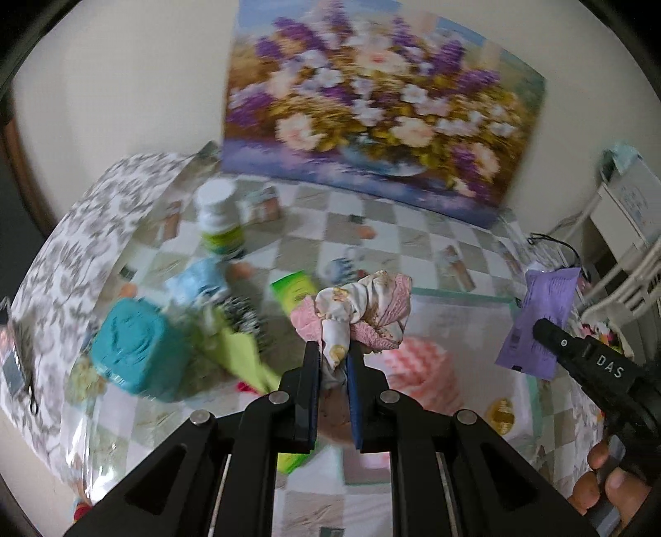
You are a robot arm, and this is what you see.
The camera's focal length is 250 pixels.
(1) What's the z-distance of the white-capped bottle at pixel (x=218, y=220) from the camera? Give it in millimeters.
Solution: about 278 millimeters
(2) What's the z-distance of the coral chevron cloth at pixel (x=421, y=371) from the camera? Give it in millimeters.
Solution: about 229 millimeters
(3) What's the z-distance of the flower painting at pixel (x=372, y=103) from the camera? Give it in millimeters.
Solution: about 353 millimeters
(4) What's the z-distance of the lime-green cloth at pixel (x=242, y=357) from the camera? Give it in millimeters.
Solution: about 224 millimeters
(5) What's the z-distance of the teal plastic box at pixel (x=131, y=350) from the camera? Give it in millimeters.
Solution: about 163 millimeters
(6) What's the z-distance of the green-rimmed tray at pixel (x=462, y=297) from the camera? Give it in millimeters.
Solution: about 335 millimeters
